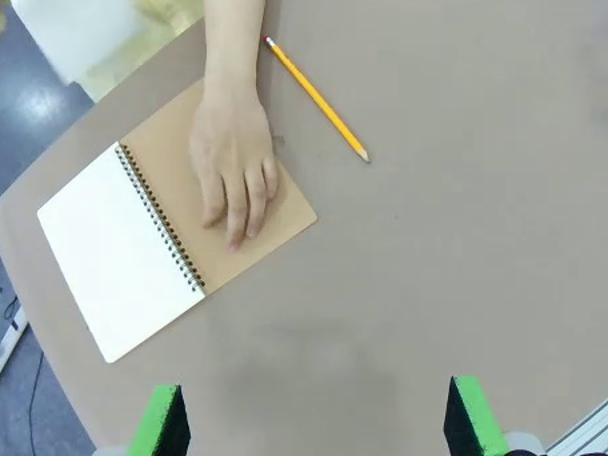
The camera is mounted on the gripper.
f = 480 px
Q1. What's the depth to the spot at pixel (495, 135)? No need to be exact.
A1. roughly 444 millimetres

Q2. Is the spot at pixel (475, 264) or is the spot at pixel (48, 284) the farther one from the camera?
A2. the spot at pixel (48, 284)

Q3. Can you tell if the spot at pixel (196, 183) is more than 700 millimetres away from the camera? Return a boolean.
A3. false

Q4. Could you estimate how far the spot at pixel (87, 38) is from the camera? No need to be exact.
A4. roughly 507 millimetres

